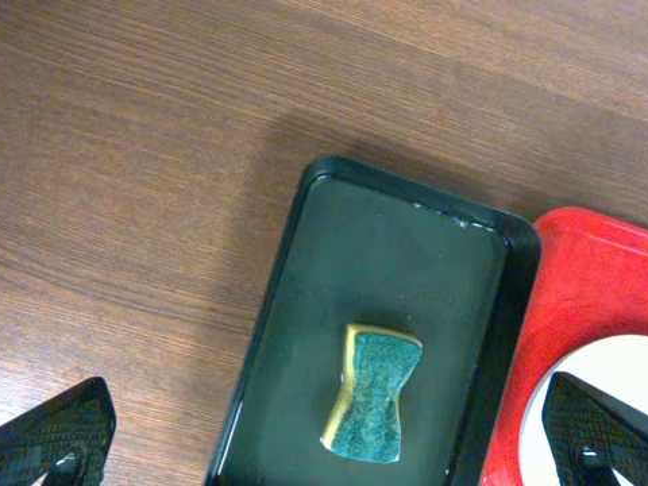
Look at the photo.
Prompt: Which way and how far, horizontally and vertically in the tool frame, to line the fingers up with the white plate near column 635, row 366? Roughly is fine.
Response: To line the gripper up with the white plate near column 635, row 366 in its own frame, it should move 26 cm right and 18 cm down.

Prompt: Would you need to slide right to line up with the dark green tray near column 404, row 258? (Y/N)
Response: Y.

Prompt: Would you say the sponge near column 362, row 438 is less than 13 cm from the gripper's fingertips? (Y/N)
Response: N.

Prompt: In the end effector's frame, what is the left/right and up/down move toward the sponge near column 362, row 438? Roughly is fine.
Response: To line the gripper up with the sponge near column 362, row 438 in its own frame, it should move 2 cm right and 19 cm down.

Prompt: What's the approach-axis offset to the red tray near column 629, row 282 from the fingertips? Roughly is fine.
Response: The approach-axis offset between the TCP and the red tray near column 629, row 282 is 25 cm.

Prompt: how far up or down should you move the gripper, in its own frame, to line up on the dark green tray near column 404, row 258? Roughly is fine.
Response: The gripper's vertical error to the dark green tray near column 404, row 258, expressed in its own frame, is 9 cm down.

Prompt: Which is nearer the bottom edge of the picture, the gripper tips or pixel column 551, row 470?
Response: Pixel column 551, row 470 is closer to the bottom edge than the gripper tips.

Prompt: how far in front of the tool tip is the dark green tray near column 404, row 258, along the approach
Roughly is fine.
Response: The remaining forward travel before the fingers are even with the dark green tray near column 404, row 258 is 24 cm.

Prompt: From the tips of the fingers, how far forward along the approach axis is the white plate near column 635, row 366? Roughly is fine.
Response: The forward offset of the white plate near column 635, row 366 from the gripper's fingertips along the tool axis is 22 cm.

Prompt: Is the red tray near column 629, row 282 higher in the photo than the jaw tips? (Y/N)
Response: Y.

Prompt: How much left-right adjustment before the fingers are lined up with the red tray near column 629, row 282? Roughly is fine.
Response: The lateral move that lines the hand up with the red tray near column 629, row 282 is 26 cm right.

